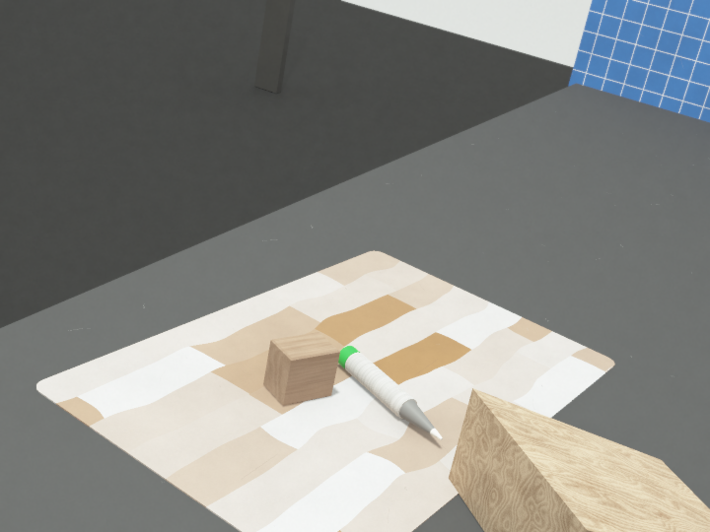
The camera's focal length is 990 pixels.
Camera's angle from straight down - 66°
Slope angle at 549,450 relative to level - 22°
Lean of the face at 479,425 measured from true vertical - 0°
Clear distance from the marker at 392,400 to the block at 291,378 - 2.4 cm
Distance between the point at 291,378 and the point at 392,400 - 6.7 cm
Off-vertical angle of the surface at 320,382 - 0°
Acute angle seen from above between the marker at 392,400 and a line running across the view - 55°
